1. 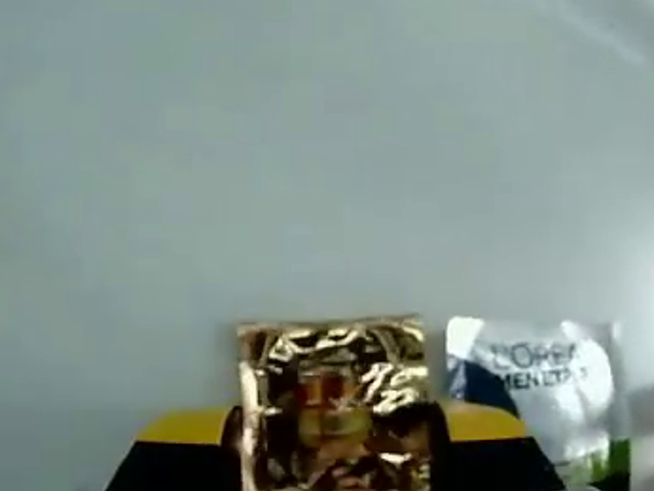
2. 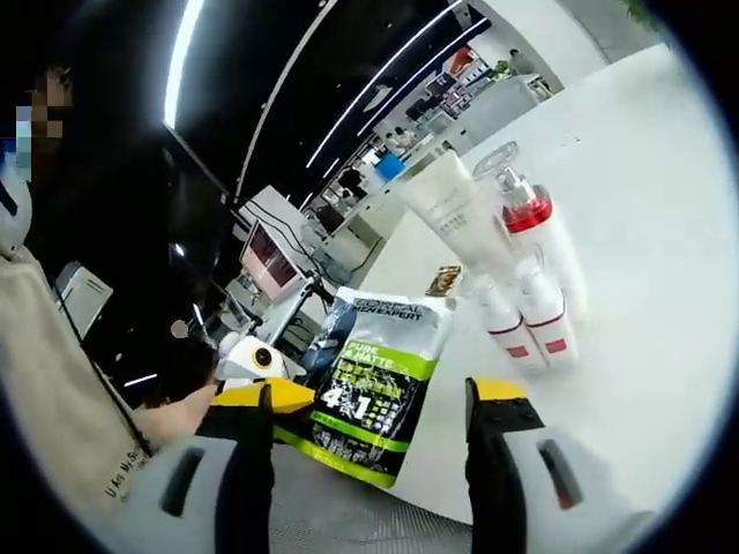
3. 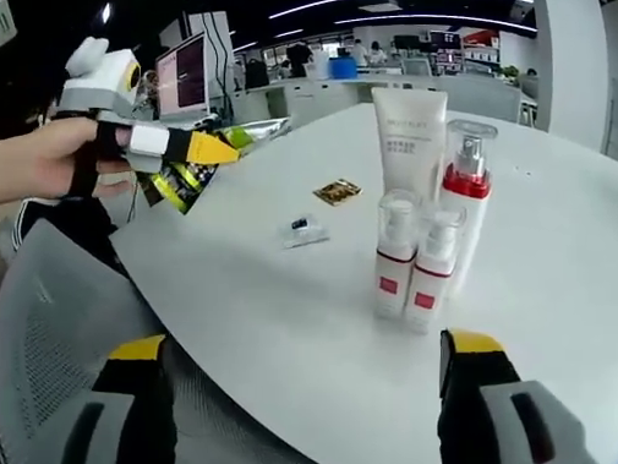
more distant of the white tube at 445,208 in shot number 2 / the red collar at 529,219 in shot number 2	the white tube
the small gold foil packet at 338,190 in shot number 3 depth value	43.1 cm
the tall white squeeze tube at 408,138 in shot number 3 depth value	18.1 cm
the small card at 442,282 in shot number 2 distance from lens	40.4 cm
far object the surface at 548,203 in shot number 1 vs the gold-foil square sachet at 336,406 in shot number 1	the surface at 548,203 in shot number 1
